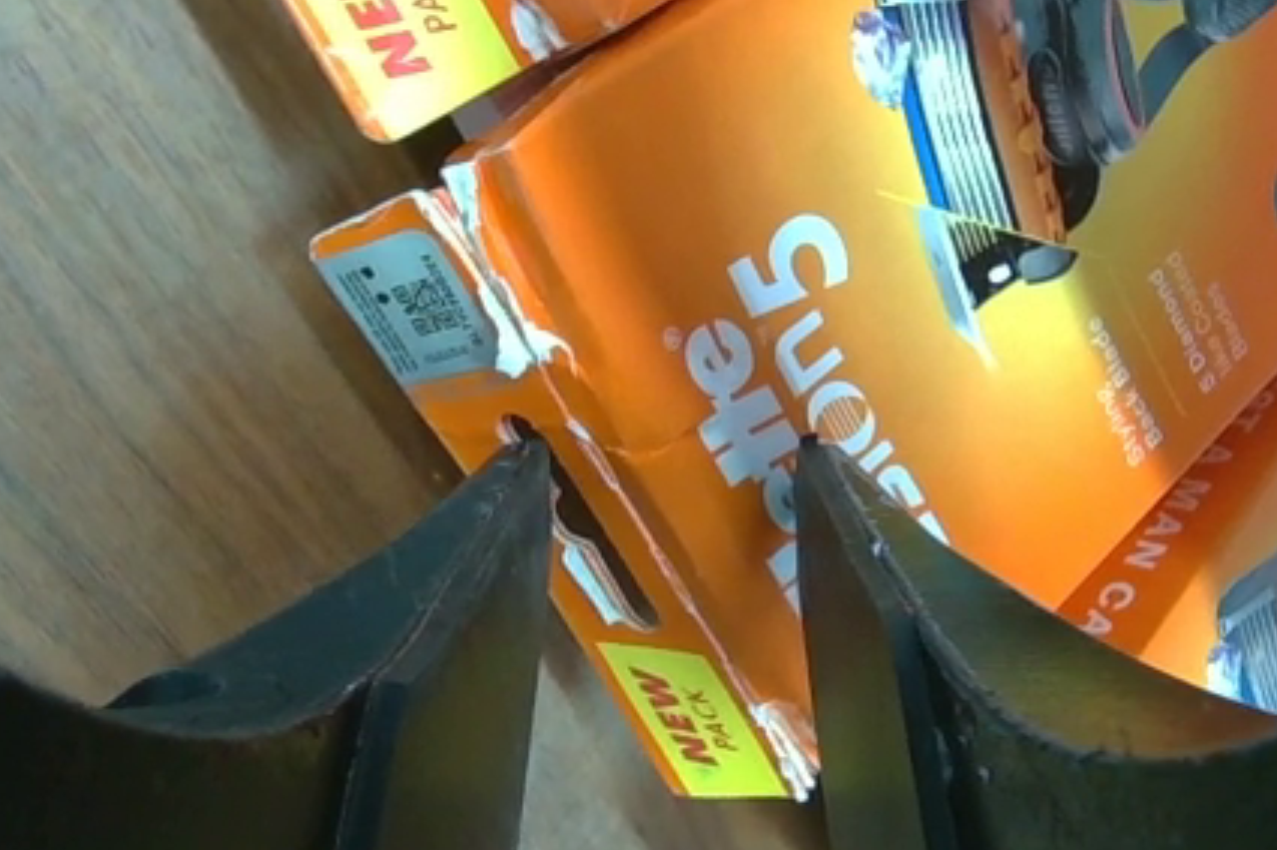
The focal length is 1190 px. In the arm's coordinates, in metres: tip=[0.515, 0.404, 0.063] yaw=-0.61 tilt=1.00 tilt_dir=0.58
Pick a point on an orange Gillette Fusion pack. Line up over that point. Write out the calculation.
Orange Gillette Fusion pack: at (993, 184)
Spot straight below the gripper: (667, 467)
Error right in the picture ≈ 0.039 m
Error up in the picture ≈ 0.037 m
Picture right, in the arm's axes = (cos(yaw), sin(yaw)) = (cos(-0.61), sin(-0.61)) = (0.820, -0.573)
Picture up, in the arm's axes = (-sin(yaw), cos(yaw)) = (0.573, 0.820)
Move = error right · picture right + error up · picture up = 0.039 · (0.820, -0.573) + 0.037 · (0.573, 0.820) = (0.053, 0.008) m
New position = tip + move = (0.515, 0.404) + (0.053, 0.008) = (0.568, 0.412) m
Distance to move = √(0.053² + 0.008²) = 0.054 m
Lined up to begin with (within 0.02 m)? 0.054 ≥ 0.02, so no
